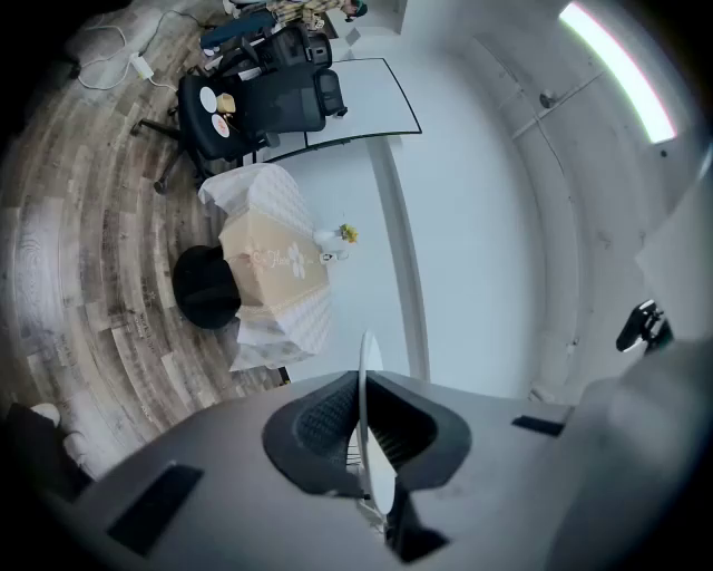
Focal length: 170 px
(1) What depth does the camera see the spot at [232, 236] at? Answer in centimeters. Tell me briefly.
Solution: Maybe 36.9 cm.
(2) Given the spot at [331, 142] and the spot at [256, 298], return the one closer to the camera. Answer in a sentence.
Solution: The spot at [256, 298] is nearer the lens.
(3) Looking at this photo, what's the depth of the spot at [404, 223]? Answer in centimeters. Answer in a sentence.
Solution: It's about 122.0 cm away.
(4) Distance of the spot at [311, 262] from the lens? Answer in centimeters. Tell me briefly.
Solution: Roughly 93.0 cm from the viewpoint.
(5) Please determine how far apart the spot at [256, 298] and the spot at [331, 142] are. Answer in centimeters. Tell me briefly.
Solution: 117.8 cm
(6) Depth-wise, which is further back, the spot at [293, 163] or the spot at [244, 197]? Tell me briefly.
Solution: The spot at [293, 163], by depth.
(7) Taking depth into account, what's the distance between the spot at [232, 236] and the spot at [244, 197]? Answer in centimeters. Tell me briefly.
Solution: Close to 13.1 cm.
